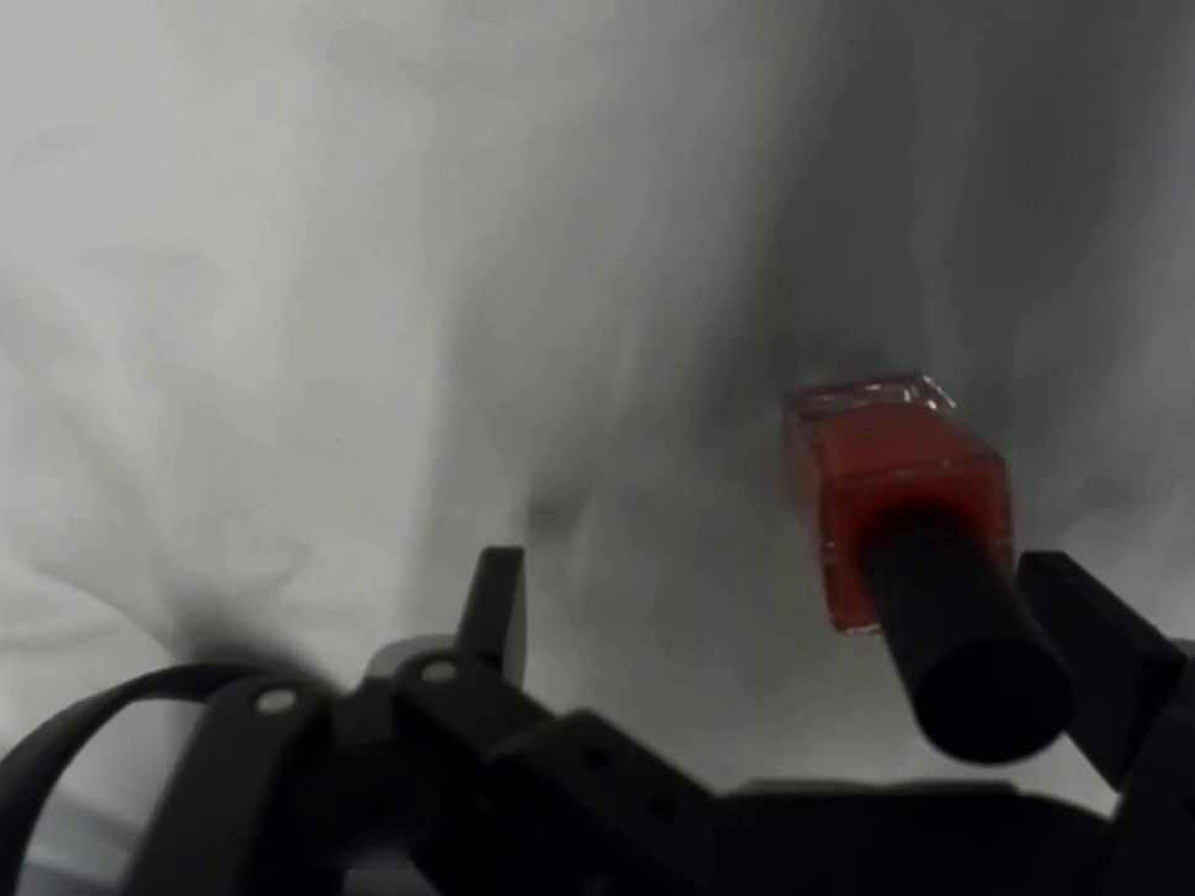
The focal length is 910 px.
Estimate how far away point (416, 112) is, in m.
0.158
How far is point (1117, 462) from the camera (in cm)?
17.1
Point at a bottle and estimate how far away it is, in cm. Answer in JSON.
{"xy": [900, 485], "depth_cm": 13.2}
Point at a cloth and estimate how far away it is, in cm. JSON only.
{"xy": [173, 312], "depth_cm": 17.5}
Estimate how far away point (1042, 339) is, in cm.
16.4
